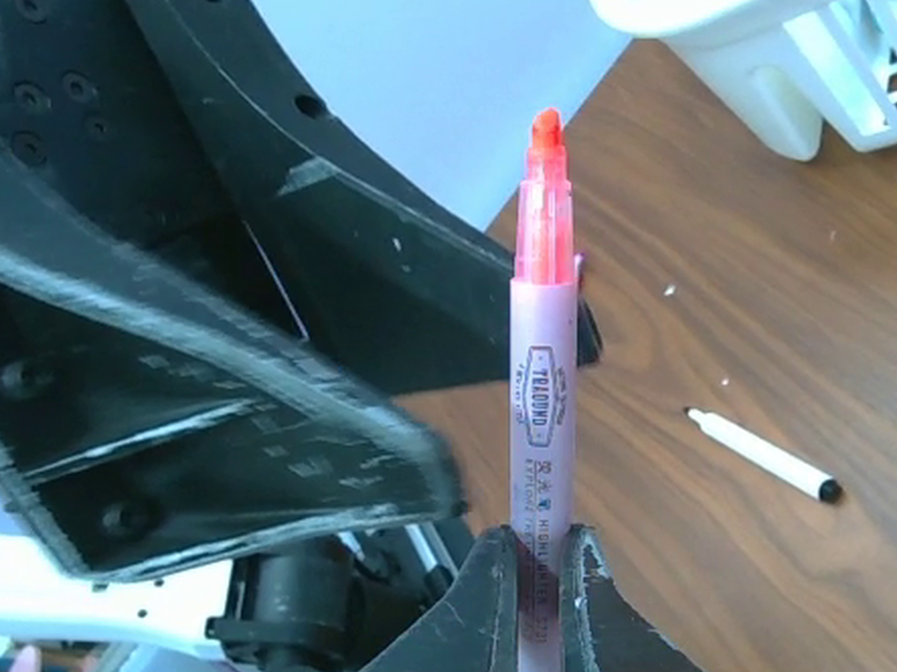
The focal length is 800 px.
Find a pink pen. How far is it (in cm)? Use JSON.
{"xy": [543, 288], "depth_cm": 12.6}
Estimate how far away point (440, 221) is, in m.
0.150
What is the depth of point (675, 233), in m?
0.540
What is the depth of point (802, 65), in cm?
38.4
